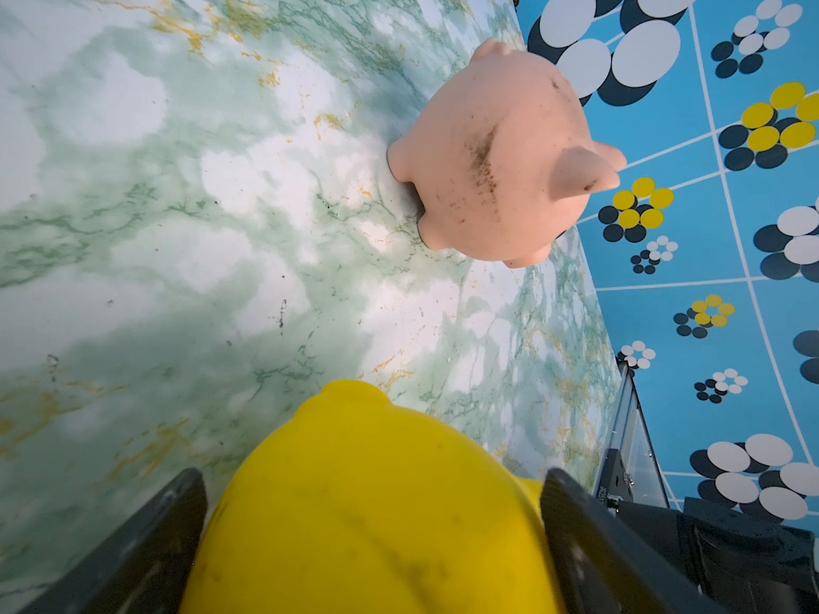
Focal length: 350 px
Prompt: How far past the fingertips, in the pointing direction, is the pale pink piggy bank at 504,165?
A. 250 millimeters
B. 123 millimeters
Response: B

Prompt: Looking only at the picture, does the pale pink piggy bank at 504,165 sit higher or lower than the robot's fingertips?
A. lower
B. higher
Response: B

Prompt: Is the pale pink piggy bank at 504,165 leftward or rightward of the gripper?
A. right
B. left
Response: A

